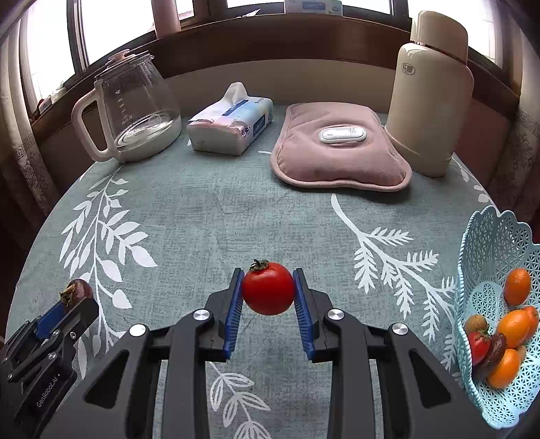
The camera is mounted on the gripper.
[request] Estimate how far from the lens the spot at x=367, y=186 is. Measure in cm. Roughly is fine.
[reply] 21 centimeters
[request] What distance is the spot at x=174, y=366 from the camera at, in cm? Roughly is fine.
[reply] 5 centimeters
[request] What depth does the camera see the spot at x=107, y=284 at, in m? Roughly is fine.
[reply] 0.16 meters
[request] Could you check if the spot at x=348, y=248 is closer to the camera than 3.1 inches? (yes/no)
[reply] no
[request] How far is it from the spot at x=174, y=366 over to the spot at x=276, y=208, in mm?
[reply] 179 millimeters
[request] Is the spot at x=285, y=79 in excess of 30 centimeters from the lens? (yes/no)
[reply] yes
